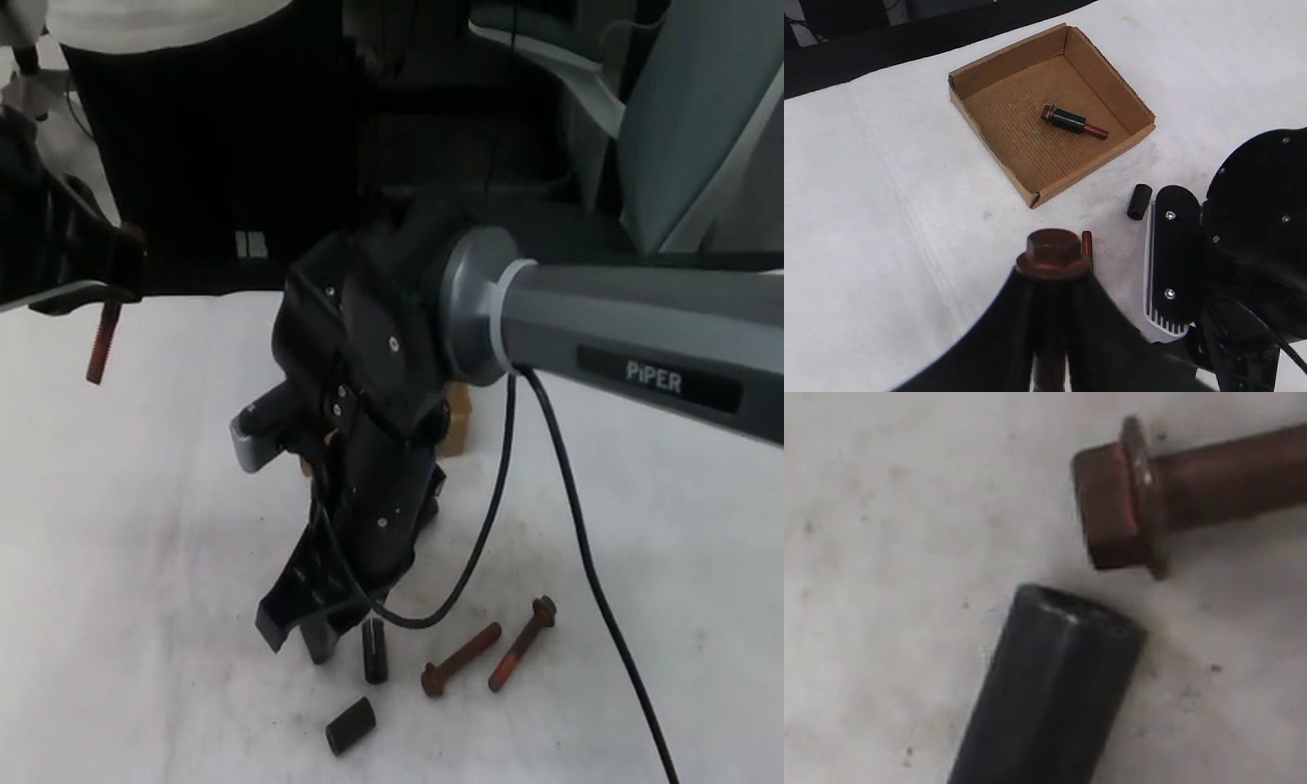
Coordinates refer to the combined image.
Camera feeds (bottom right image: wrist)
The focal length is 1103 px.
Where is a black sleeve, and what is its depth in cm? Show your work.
Pixel: (1045, 724)
Opposite edges: (974, 705), (1102, 751)
Apparent span = sqrt((1102 - 974)^2 + (751 - 705)^2) = 136 px
True span ≈ 1.7 cm
Depth = focal length * true span / apparent span = 1103 * 1.7 / 136 = 13.8 cm
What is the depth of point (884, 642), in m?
0.154
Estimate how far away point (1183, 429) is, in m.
0.143
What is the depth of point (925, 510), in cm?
15.0
